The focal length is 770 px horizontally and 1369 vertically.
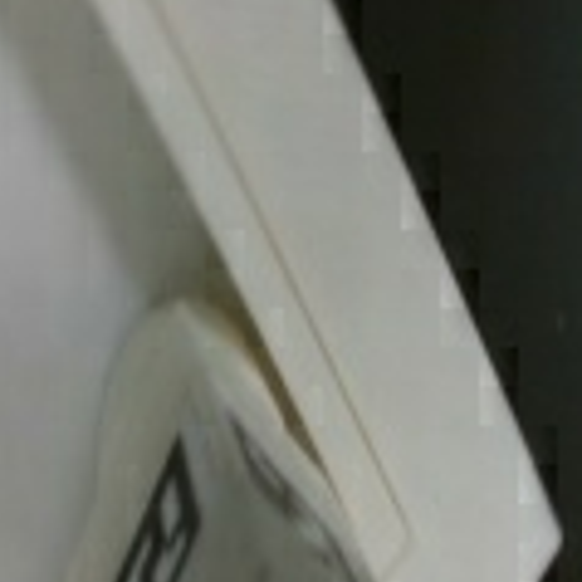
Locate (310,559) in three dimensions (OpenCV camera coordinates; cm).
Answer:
(0.2, 1.6, 8.0)

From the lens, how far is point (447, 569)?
0.137m

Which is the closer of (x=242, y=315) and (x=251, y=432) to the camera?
(x=251, y=432)

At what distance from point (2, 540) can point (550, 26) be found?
0.122 metres

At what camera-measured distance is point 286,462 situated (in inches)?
4.23

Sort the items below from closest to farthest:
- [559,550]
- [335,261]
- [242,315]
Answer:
[335,261] < [242,315] < [559,550]

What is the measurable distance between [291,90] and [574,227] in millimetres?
75

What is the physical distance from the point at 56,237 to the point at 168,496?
2.34 inches

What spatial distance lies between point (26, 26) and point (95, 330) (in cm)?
3.3

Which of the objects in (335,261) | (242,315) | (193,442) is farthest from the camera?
(242,315)

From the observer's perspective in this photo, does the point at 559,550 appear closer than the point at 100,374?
No

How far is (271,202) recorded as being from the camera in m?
0.122

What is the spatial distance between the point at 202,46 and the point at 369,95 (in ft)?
0.088

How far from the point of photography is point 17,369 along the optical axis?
5.53 inches

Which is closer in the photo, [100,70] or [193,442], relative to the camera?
[193,442]

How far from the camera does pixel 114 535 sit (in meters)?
0.106

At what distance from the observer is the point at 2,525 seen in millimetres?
143

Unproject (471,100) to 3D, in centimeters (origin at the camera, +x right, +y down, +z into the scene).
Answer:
(3.6, -2.1, 15.9)

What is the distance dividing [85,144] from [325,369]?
0.164 feet

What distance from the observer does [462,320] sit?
0.434 feet

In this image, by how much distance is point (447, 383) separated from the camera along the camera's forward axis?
13.3 centimetres

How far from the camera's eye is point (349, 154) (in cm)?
12.4

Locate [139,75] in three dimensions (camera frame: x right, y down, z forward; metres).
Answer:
(-0.023, -0.018, 0.115)
